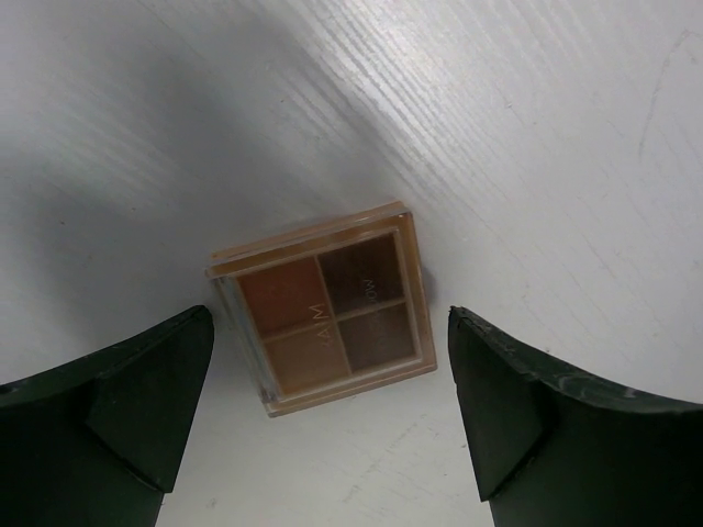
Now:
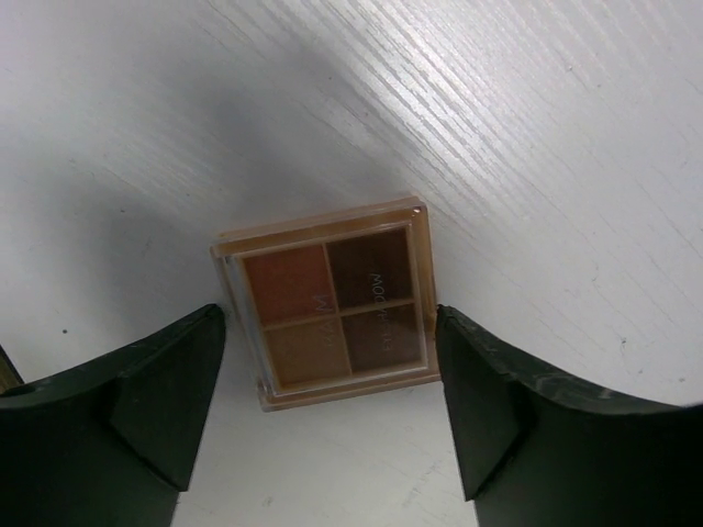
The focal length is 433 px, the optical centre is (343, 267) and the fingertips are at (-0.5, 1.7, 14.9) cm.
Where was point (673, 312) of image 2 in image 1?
[590, 324]
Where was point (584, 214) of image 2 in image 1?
[519, 237]
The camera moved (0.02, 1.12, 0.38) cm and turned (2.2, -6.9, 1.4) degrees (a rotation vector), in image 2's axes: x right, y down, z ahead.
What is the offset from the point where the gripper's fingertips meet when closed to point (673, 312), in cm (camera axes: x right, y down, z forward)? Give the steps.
In image 1: (590, 324)
Lens distortion: small
With the camera's turn undone = (590, 324) rotated by (-2.2, 6.9, -1.4) degrees = (668, 339)
Shift in y = 339 - 312 = 27 px
Pixels from centre = 339 - 267 = 72 px
Depth = (focal length * move down - pixels from centre * move ahead) / shift = (433 * 1.12 - 72 * 0.38) / 27 = (484.96 - 27.36) / 27 = 457.6 / 27 = 16.9 cm
Right of the camera ~ 13.1 cm
Down from the camera ~ 1.8 cm
From the fingertips = (right, down, depth) - fingertips = (13.1, 1.8, 16.9) - (-0.5, 1.7, 14.9) = (13.6, 0.1, 2.0) cm
Would closing now pinch that exact spot? no
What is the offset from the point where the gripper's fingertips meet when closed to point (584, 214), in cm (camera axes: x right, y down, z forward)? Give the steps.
In image 1: (519, 237)
Lens distortion: small
With the camera's turn undone = (519, 237) rotated by (-2.2, 6.9, -1.4) degrees = (582, 247)
Shift in y = 247 - 214 = 33 px
Pixels from centre = 247 - 267 = -20 px
Depth = (focal length * move down - pixels from centre * move ahead) / shift = (433 * 1.12 - (-20) * 0.38) / 33 = (484.96 - (-7.6)) / 33 = 492.56 / 33 = 14.9 cm
Right of the camera = (x - centre x) * depth / focal length = (584 - 343) * 14.9 / 433 = 8.3 cm
Down from the camera = (y - centre y) * depth / focal length = (214 - 267) * 14.9 / 433 = -1.8 cm
From the fingertips = (right, down, depth) - fingertips = (8.3, -1.8, 14.9) - (-0.5, 1.7, 14.9) = (8.8, -3.5, 0.0) cm
Would closing now pinch that exact spot? no
